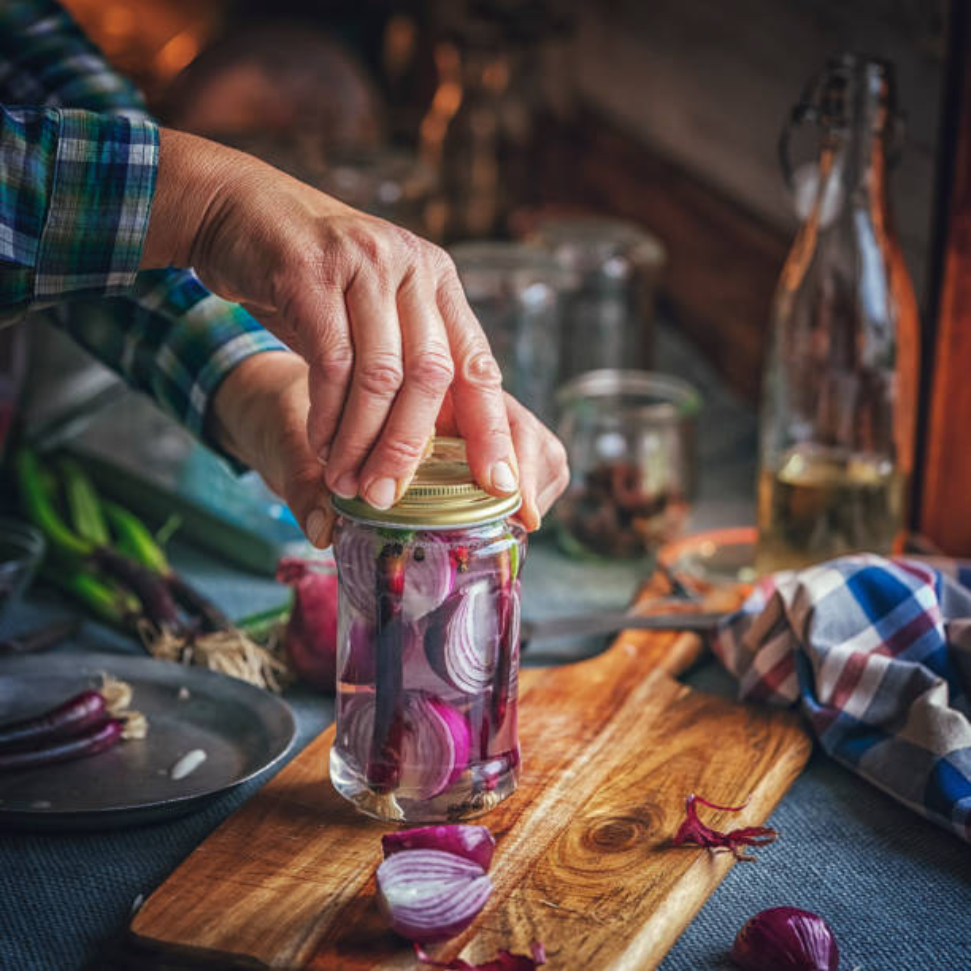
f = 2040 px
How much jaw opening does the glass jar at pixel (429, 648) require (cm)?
approx. 6.5 cm
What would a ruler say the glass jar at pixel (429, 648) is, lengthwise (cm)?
approx. 14.0 cm
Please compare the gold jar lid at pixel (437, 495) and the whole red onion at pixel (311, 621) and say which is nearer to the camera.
the gold jar lid
